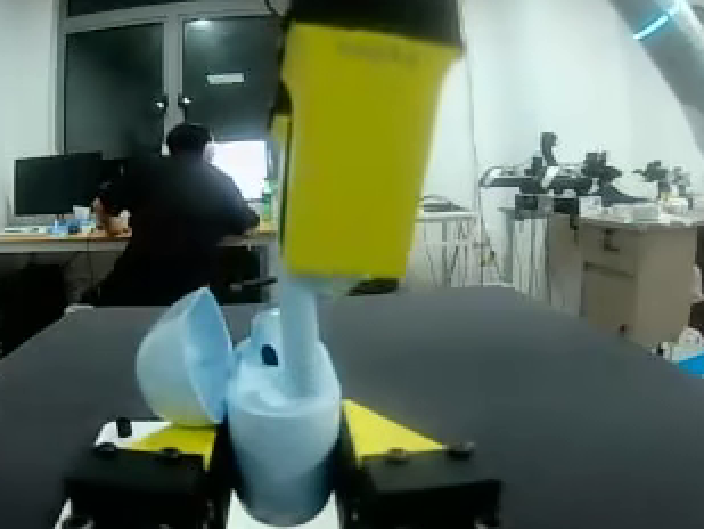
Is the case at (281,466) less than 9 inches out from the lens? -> Yes.
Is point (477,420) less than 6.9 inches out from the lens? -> No.
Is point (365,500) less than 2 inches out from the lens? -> No.
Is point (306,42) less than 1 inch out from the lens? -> No.
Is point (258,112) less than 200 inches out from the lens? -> Yes.
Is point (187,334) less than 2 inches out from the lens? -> No.
